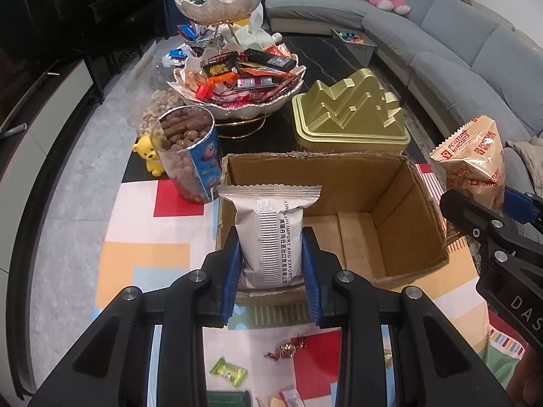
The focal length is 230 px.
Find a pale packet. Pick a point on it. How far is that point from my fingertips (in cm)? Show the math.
Where the fingertips would meet: at (270, 235), depth: about 13.1 cm
Pale packet: at (268, 222), depth: about 10.0 cm
Ahead = object depth - fingertip depth = 10.0 - 13.1 = -3.1 cm
Right of the fingertips: about -0.1 cm
Down from the fingertips: about -1.4 cm
Total distance = sqrt(ahead^2 + right^2 + down^2) = sqrt((-3.1)^2 + (-0.1)^2 + (-1.4)^2) = 3.4 cm
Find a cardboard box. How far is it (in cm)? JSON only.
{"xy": [376, 215], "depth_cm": 34.7}
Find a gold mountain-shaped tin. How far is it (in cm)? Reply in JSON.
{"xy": [353, 114], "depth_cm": 32.6}
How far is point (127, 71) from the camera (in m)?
1.57
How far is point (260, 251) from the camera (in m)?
0.10
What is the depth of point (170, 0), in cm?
167.4
